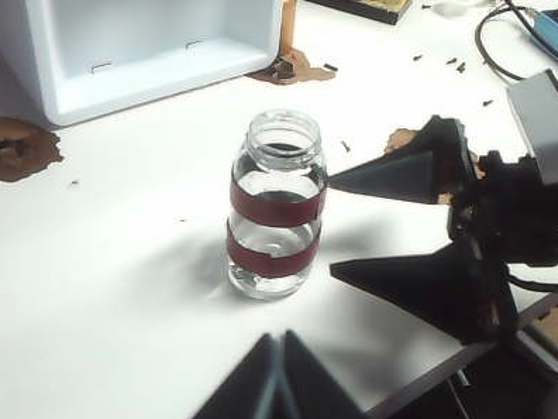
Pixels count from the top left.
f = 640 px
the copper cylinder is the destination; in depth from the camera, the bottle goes farther
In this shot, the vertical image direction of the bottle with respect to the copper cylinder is down.
